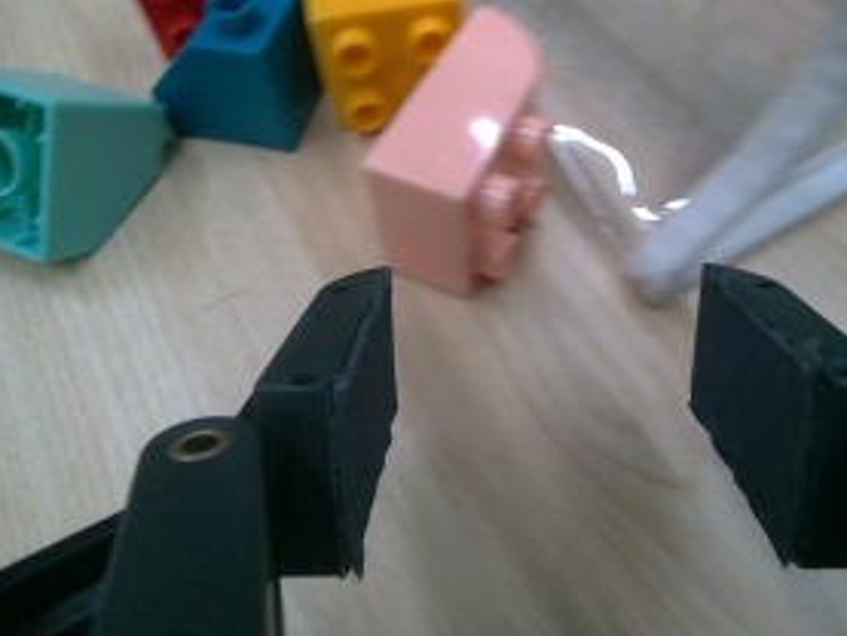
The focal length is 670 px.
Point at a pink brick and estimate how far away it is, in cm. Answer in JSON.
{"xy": [457, 169], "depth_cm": 11.2}
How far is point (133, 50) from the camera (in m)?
0.176
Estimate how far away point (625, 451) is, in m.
0.118
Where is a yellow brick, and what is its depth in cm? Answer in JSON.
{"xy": [383, 32], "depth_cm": 13.9}
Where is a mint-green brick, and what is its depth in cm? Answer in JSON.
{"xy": [35, 163], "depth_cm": 13.1}
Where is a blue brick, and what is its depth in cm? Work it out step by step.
Pixel: (246, 53)
Edges: (201, 22), (316, 93)
Apparent size = sqrt((316 - 201)^2 + (93 - 22)^2) = 135 px
Physical size ≈ 2.9 cm
Depth = focal length * physical size / apparent size = 670 * 2.9 / 135 = 14.4 cm
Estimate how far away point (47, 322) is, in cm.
13.2
